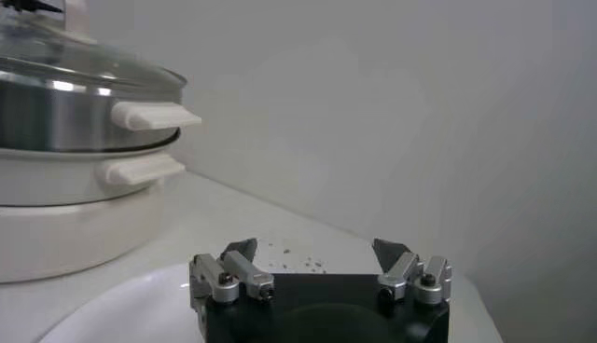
the surface at 565,89 observed depth (centimetres) = 48.9
the steamer seen at 55,112 observed depth (centimetres) = 26.0
the surface at 548,41 observed depth (centimetres) = 48.0
the surface at 474,122 observed depth (centimetres) = 53.3
the surface at 136,167 observed depth (centimetres) = 31.8
